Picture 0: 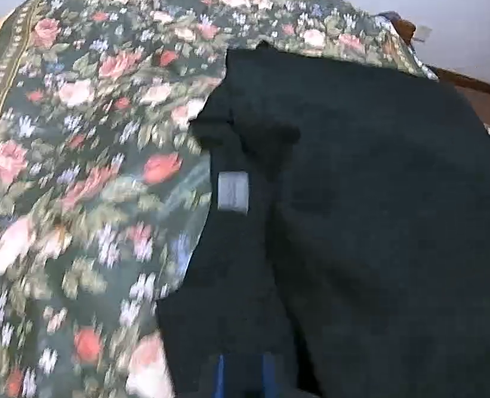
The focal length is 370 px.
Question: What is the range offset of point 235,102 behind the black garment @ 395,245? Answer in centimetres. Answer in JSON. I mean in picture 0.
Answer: {"value_cm": 7.3}

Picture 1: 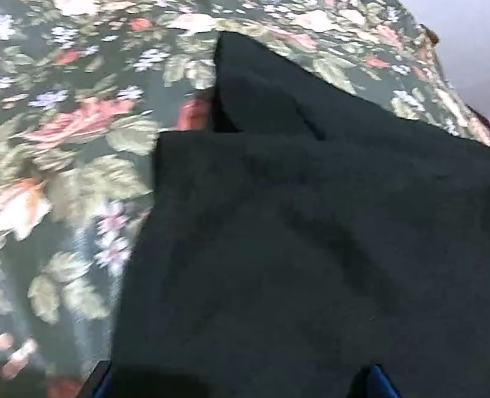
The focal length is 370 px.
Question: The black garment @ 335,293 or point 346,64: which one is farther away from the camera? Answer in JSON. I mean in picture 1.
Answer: {"value": "point 346,64"}

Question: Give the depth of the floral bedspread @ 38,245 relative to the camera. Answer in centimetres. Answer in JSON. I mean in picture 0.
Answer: {"value_cm": 23.0}

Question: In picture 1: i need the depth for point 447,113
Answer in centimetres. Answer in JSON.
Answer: {"value_cm": 30.3}

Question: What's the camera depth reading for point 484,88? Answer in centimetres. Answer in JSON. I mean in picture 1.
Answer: {"value_cm": 182.8}

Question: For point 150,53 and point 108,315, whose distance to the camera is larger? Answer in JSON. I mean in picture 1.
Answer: {"value": "point 150,53"}

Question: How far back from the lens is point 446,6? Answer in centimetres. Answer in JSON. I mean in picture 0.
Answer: {"value_cm": 147.6}

